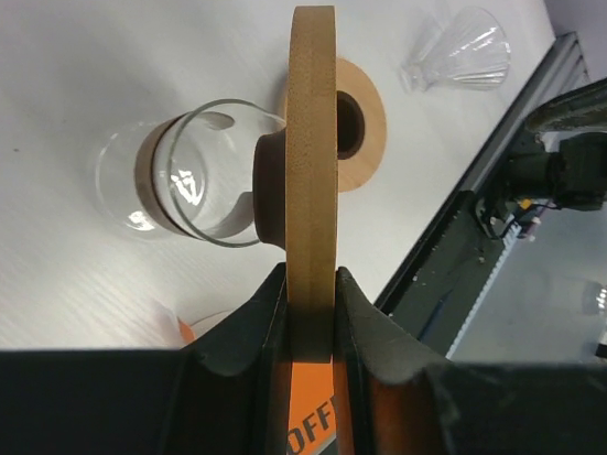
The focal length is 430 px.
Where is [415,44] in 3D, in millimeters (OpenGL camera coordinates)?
(126, 205, -476)

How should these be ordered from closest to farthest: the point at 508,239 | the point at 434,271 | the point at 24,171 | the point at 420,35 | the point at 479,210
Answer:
the point at 24,171 → the point at 420,35 → the point at 434,271 → the point at 479,210 → the point at 508,239

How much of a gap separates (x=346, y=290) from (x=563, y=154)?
510 mm

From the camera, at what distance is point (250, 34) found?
1.162 feet

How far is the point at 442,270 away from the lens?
0.525 metres

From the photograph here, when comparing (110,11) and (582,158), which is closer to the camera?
(110,11)

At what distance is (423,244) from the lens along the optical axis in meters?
0.509

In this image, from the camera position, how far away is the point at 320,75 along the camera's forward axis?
0.100 metres

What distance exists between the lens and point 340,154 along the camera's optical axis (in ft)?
1.286

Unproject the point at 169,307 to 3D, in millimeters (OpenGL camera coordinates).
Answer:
(-102, -61, -329)

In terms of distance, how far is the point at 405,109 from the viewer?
473mm

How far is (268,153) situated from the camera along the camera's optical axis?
0.136 meters

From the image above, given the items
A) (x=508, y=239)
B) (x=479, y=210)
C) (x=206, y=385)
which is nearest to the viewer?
(x=206, y=385)

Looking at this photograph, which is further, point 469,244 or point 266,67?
point 469,244

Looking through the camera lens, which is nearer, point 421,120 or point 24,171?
point 24,171

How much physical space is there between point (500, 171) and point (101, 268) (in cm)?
50.4

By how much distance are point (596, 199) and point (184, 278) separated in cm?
45.9

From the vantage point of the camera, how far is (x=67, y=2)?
275 millimetres

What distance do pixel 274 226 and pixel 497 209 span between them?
50.5cm

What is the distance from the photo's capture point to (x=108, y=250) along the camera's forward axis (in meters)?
0.301

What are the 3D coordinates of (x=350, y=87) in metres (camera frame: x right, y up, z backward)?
(0.043, 0.128, -0.391)

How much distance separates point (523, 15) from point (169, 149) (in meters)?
0.621

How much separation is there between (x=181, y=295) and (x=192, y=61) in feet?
0.591
